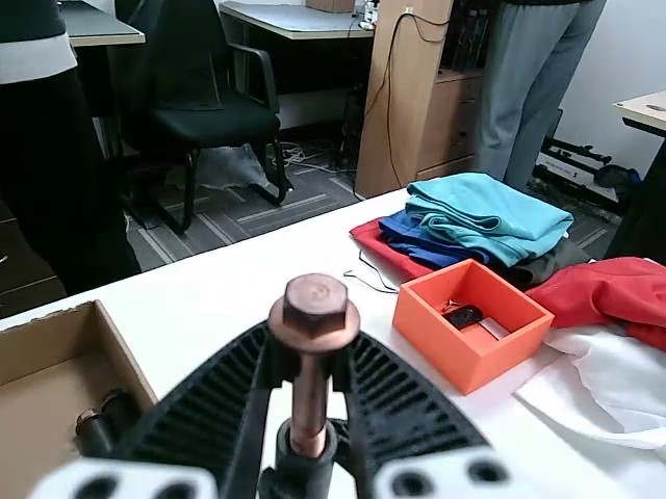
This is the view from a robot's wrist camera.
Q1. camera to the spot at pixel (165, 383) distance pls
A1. 0.38 m.

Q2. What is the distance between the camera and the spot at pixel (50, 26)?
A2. 0.64 m.

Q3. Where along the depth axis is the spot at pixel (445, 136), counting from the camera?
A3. 1.92 m.

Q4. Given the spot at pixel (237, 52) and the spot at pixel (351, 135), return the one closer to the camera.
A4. The spot at pixel (237, 52).

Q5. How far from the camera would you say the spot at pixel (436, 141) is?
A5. 1.89 m.

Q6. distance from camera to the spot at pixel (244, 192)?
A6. 2.04 m.

